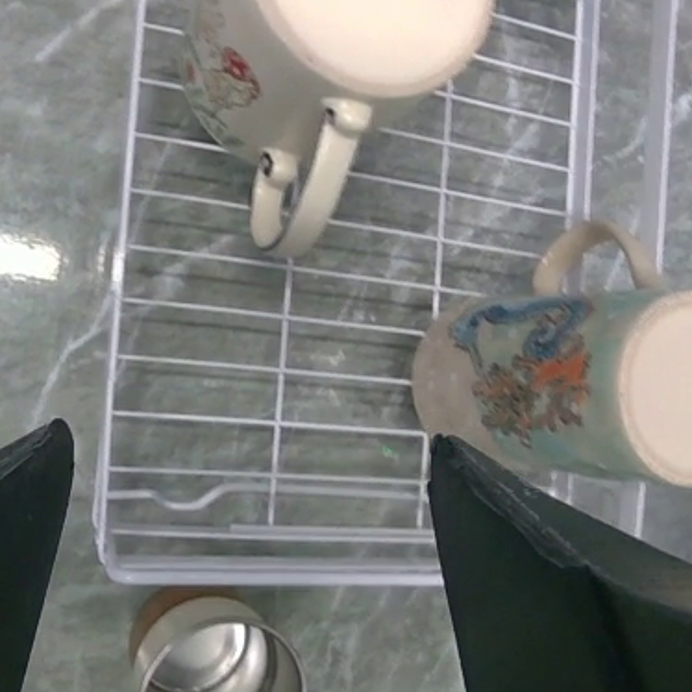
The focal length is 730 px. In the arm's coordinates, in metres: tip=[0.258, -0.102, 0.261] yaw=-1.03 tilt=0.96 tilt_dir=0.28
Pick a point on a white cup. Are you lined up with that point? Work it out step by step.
White cup: pixel (332, 17)
Where the gripper would land if lowered straight down: (111, 406)
Error right in the picture ≈ 0.055 m
Error up in the picture ≈ 0.141 m
Picture right, in the arm's axes = (cos(yaw), sin(yaw)) = (cos(-1.03), sin(-1.03)) = (0.515, -0.857)
Picture up, in the arm's axes = (-sin(yaw), cos(yaw)) = (0.857, 0.515)
Move = error right · picture right + error up · picture up = 0.055 · (0.515, -0.857) + 0.141 · (0.857, 0.515) = (0.149, 0.025) m
New position = tip + move = (0.258, -0.102) + (0.149, 0.025) = (0.407, -0.077) m
Length of the move = √(0.149² + 0.025²) = 0.151 m
Lined up (within 0.02 m)? 0.151 ≥ 0.02, so no
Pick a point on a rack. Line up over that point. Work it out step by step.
Rack: pixel (267, 448)
Where the gripper would land if lowered straight down: (111, 406)
Error right in the picture ≈ 0.087 m
Error up in the picture ≈ -0.024 m
Picture right, in the arm's axes = (cos(yaw), sin(yaw)) = (cos(-1.03), sin(-1.03)) = (0.515, -0.857)
Picture up, in the arm's axes = (-sin(yaw), cos(yaw)) = (0.857, 0.515)
Move = error right · picture right + error up · picture up = 0.087 · (0.515, -0.857) + (-0.024) · (0.857, 0.515) = (0.024, -0.087) m
New position = tip + move = (0.258, -0.102) + (0.024, -0.087) = (0.282, -0.189) m
Length of the move = √(0.024² + (-0.087)²) = 0.090 m
Lined up before the move (within 0.02 m)? 0.090 ≥ 0.02, so no
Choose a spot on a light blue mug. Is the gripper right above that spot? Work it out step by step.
Light blue mug: pixel (611, 383)
Where the gripper would land if lowered straight down: (111, 406)
Error right in the picture ≈ 0.156 m
Error up in the picture ≈ 0.013 m
Picture right, in the arm's axes = (cos(yaw), sin(yaw)) = (cos(-1.03), sin(-1.03)) = (0.515, -0.857)
Picture up, in the arm's axes = (-sin(yaw), cos(yaw)) = (0.857, 0.515)
Move = error right · picture right + error up · picture up = 0.156 · (0.515, -0.857) + 0.013 · (0.857, 0.515) = (0.091, -0.127) m
New position = tip + move = (0.258, -0.102) + (0.091, -0.127) = (0.349, -0.229) m
Length of the move = √(0.091² + (-0.127)²) = 0.156 m
Lined up (within 0.02 m)? 0.156 ≥ 0.02, so no
